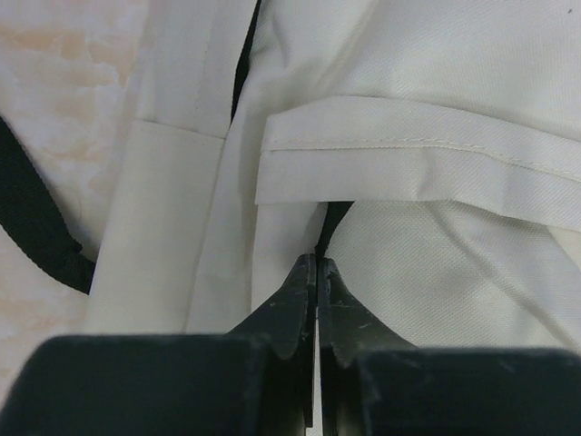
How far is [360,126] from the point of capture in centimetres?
13.7

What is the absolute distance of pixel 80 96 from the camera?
193 mm

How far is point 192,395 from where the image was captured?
32 mm

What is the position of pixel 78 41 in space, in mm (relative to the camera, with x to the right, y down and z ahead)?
(-101, -84, 192)

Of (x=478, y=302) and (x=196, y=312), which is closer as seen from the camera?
(x=478, y=302)

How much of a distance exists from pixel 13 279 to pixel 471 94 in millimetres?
219

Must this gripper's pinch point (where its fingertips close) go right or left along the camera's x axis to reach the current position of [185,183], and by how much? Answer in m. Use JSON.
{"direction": "left", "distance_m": 0.059}

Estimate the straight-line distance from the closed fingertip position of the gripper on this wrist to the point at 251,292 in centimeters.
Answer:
3.7

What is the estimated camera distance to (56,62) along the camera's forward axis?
7.54 inches

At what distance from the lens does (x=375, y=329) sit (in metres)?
0.081

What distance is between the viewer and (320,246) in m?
0.148

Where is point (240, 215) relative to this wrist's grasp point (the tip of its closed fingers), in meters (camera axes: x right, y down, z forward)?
(-0.031, -0.020, 0.021)

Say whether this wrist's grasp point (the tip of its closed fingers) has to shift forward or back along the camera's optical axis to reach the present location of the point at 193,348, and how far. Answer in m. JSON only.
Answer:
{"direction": "back", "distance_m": 0.115}

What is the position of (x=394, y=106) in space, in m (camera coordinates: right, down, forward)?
(0.037, -0.039, 0.137)

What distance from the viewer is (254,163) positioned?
0.554 ft

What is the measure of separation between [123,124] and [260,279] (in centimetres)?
10.5

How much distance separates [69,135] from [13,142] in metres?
0.024

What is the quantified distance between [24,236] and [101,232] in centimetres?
3.2

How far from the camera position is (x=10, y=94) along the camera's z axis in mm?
190

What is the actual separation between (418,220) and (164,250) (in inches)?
4.69

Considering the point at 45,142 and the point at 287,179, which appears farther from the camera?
the point at 45,142

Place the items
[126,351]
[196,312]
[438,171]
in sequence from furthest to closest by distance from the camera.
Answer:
[196,312] → [438,171] → [126,351]

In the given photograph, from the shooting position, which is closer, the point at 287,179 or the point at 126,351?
the point at 126,351

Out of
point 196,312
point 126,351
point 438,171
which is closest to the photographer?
point 126,351

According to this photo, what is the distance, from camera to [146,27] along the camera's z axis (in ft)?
0.639

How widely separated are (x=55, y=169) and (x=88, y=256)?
0.145ft

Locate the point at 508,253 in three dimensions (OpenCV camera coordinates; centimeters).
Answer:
(7.9, 1.3, 13.7)
